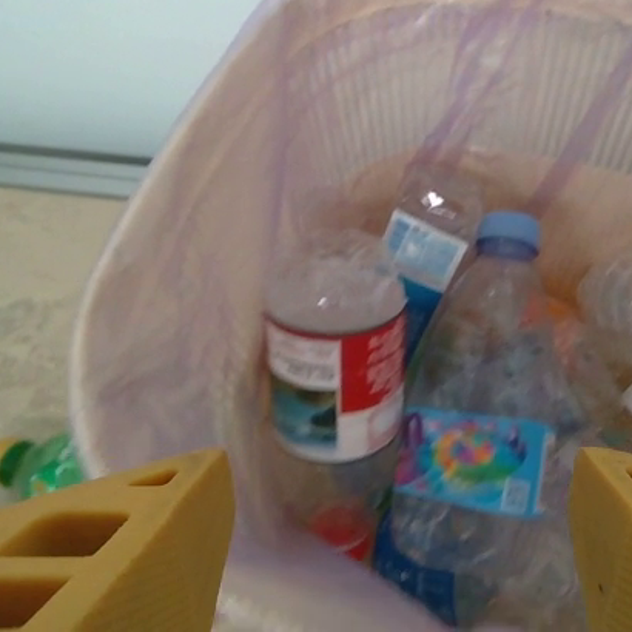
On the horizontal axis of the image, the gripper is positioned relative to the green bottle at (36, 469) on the right.
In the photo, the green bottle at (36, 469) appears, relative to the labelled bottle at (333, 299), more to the left.
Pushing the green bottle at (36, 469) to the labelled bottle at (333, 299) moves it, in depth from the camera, closer
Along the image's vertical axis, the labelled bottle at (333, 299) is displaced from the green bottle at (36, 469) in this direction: up.
